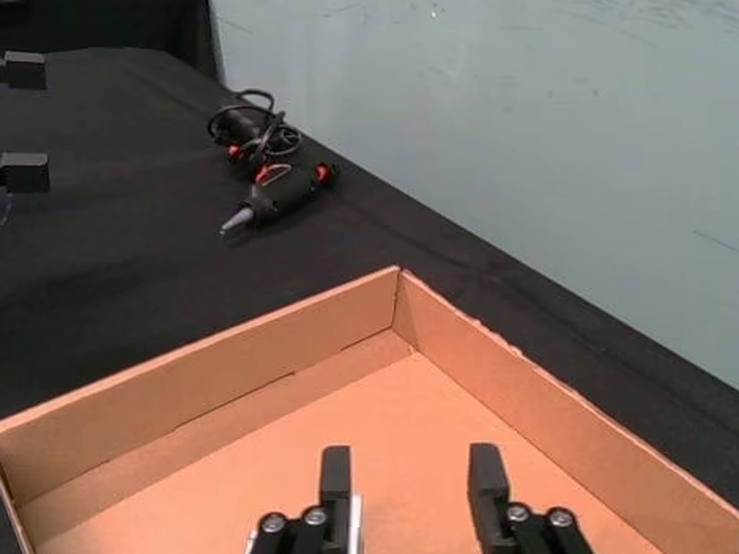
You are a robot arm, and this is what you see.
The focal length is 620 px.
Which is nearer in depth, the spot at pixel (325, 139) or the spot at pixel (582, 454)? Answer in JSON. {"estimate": "spot at pixel (582, 454)"}
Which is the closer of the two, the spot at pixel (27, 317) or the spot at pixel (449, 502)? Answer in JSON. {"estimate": "spot at pixel (449, 502)"}
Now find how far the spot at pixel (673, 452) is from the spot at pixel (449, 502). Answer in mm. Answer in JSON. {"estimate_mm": 121}
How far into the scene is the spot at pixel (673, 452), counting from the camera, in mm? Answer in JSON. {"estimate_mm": 304}
